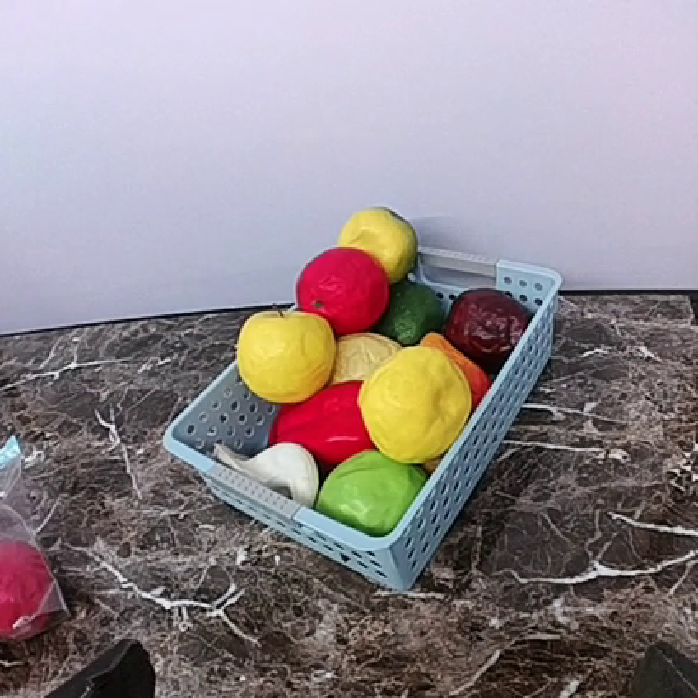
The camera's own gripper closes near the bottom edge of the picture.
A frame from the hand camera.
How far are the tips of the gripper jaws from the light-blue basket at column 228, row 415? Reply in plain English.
Distance from the claw tips to the light-blue basket at column 228, row 415 is estimated at 0.381 m.

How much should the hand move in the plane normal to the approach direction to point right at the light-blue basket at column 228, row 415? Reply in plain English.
To center the light-blue basket at column 228, row 415 on the tool axis, the gripper moves 0.136 m left and 0.120 m down.

